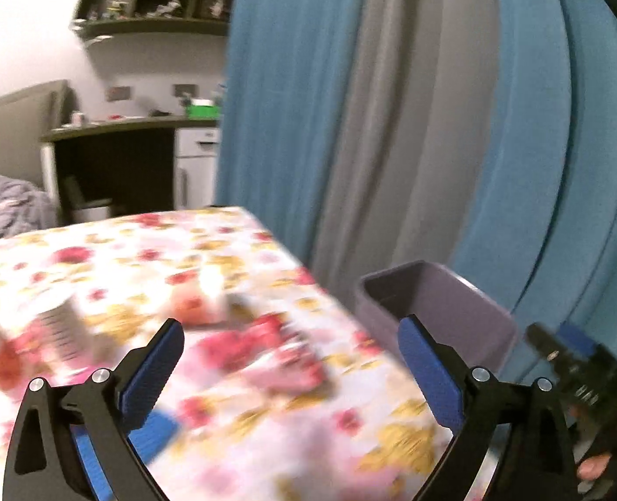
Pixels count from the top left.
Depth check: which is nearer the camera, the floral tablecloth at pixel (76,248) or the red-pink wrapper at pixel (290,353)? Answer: The red-pink wrapper is closest.
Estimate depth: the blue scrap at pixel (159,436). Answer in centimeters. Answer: The depth is 16.0 cm.
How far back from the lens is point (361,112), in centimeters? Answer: About 45.7 cm.
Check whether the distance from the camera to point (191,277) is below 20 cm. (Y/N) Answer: N.
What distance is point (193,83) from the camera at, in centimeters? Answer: 141.7 cm.
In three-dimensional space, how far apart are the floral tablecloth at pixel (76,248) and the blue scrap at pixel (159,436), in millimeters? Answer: Estimated: 380 mm.
